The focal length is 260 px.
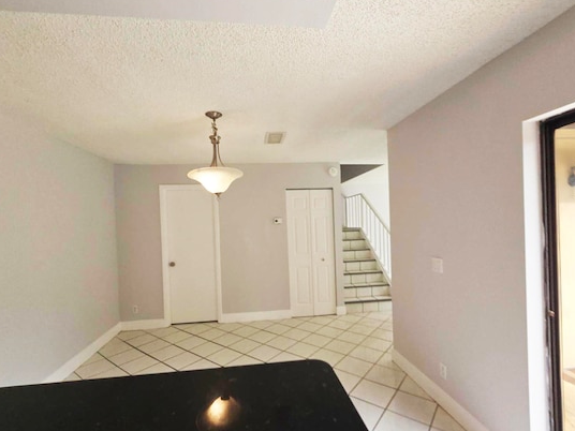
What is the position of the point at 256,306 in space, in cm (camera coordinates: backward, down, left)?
(-402, 141, 48)

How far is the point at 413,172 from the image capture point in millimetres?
2403

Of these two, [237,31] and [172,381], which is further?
[237,31]

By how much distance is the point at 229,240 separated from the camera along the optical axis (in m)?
4.00

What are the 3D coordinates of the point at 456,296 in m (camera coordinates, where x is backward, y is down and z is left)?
(-1.93, 0.59, -1.22)

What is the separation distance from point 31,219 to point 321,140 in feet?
9.54

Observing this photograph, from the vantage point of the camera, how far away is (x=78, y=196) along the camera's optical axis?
2.95 m

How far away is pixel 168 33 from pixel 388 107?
5.61ft

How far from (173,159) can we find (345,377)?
132 inches

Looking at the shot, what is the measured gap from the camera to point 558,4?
1250 mm

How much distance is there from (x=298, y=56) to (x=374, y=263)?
4447 millimetres

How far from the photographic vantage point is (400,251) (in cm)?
261

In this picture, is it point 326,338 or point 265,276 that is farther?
point 265,276

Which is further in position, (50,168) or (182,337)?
(182,337)

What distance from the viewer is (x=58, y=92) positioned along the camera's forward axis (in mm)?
1793

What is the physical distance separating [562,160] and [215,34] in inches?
77.2

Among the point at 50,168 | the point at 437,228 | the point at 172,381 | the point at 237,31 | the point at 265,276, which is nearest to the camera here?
the point at 172,381

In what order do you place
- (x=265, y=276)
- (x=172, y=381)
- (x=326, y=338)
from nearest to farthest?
(x=172, y=381) < (x=326, y=338) < (x=265, y=276)

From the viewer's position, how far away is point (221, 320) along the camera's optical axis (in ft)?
12.9

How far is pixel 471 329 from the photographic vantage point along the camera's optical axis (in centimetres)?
181

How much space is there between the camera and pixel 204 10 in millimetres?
885

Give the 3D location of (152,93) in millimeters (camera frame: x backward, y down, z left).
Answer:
(-1866, -847, 948)

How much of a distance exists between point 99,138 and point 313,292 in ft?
11.3
